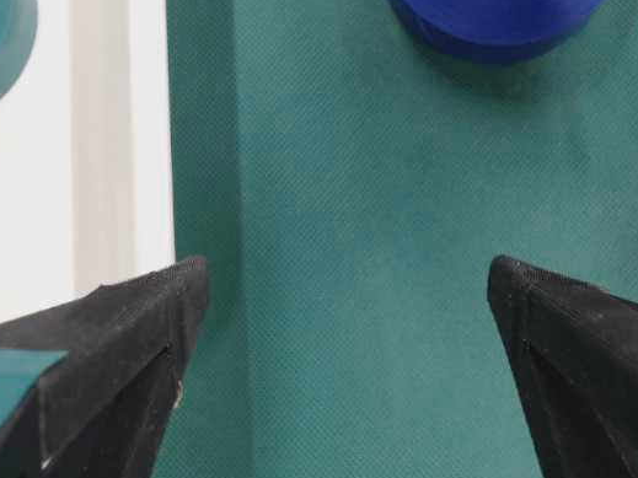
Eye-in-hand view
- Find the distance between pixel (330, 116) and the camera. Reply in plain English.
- Along the camera's viewing axis, pixel (330, 116) is 24.5 cm out.
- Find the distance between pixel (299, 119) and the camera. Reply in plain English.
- Along the camera's viewing axis, pixel (299, 119) is 24.5 cm out.
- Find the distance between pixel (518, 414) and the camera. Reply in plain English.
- Along the camera's viewing axis, pixel (518, 414) is 23.0 cm out.
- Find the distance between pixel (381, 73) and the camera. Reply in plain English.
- Along the camera's viewing axis, pixel (381, 73) is 24.6 cm out.
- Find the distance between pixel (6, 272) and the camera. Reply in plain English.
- Along the camera's viewing axis, pixel (6, 272) is 24.1 cm out.
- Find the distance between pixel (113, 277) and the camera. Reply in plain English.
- Along the camera's viewing axis, pixel (113, 277) is 23.9 cm out.
